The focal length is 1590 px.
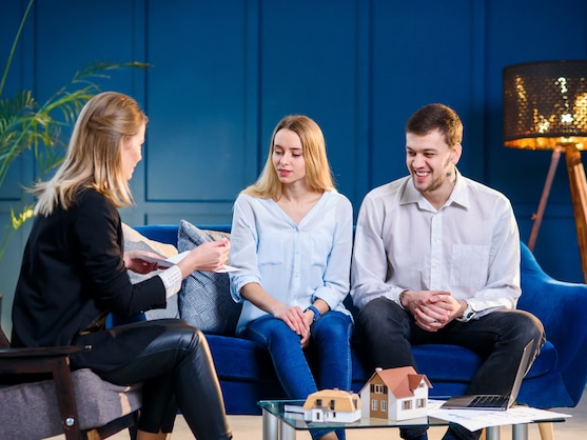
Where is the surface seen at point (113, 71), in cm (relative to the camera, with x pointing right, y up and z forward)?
(-100, 83, 879)

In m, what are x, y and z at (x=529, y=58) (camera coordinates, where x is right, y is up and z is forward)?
(1.34, 0.92, 9.01)

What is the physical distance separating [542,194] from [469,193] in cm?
328

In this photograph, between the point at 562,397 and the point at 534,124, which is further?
the point at 534,124

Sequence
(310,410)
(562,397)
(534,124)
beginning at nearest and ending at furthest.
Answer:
(310,410)
(562,397)
(534,124)

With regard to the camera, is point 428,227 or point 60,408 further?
point 428,227

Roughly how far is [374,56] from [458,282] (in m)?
3.64

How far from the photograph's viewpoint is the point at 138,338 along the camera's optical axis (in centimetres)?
388

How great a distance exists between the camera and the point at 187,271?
428 centimetres

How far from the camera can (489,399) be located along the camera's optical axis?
3.99 meters

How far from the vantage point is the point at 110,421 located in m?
3.90

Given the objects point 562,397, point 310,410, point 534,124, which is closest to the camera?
point 310,410

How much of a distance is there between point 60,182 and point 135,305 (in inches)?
14.1

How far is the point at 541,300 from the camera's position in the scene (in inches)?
221

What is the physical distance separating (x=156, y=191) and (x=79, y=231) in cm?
506

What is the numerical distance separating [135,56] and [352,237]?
11.0 feet

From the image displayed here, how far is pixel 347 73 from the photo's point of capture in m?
8.92

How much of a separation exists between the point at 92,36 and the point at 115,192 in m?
4.94

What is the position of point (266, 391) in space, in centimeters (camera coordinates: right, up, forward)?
(-9, -54, 497)

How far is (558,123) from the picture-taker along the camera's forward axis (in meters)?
7.57

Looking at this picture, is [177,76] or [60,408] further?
[177,76]

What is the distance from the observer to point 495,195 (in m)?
5.59

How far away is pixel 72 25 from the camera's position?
876 cm
